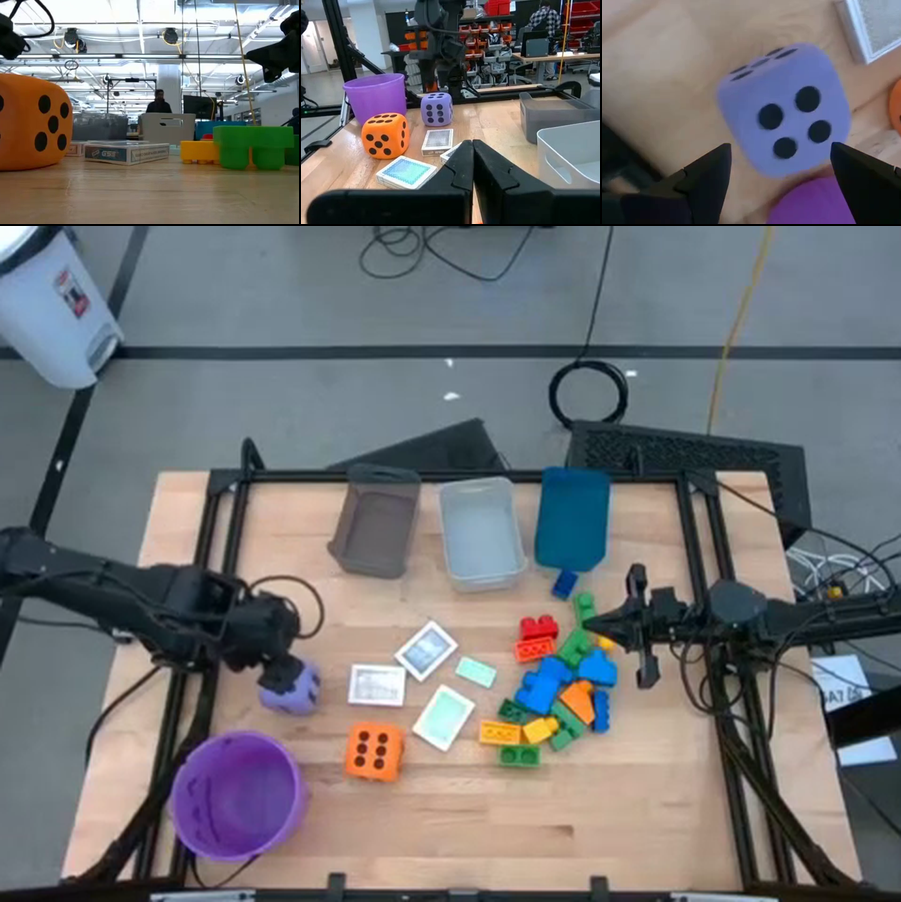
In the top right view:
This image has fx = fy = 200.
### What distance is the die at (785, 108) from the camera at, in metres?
0.120 m.

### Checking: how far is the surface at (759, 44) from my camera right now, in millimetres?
181 mm.

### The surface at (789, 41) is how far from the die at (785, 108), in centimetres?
8.9 cm.

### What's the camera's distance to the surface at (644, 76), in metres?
0.183 m.

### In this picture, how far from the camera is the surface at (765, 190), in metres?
0.245 m.

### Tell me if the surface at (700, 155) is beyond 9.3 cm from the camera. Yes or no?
Yes.

